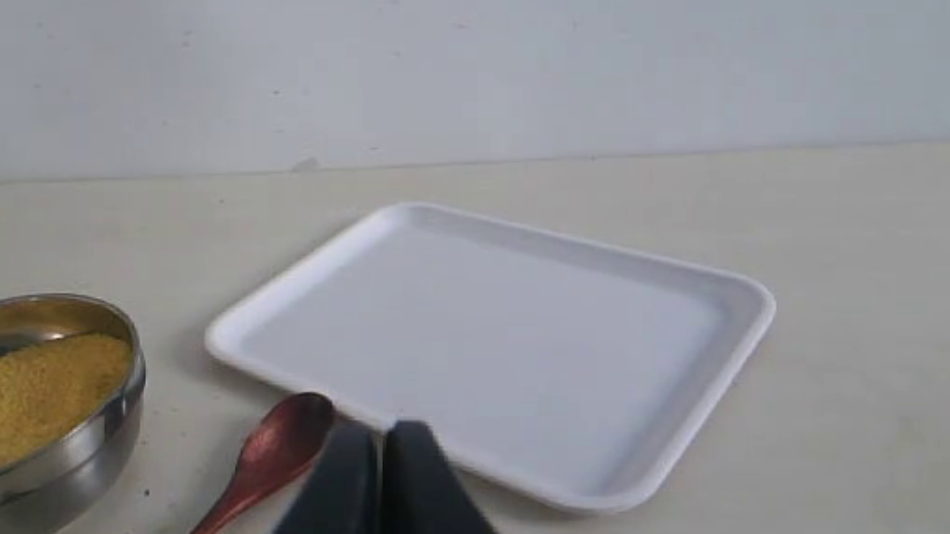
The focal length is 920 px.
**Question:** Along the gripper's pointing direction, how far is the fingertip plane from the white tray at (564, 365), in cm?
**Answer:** 30.5 centimetres.

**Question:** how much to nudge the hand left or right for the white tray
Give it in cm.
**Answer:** Looks like 9.4 centimetres to the right.

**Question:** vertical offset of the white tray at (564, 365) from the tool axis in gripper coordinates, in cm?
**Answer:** The gripper should go 14.5 centimetres down.

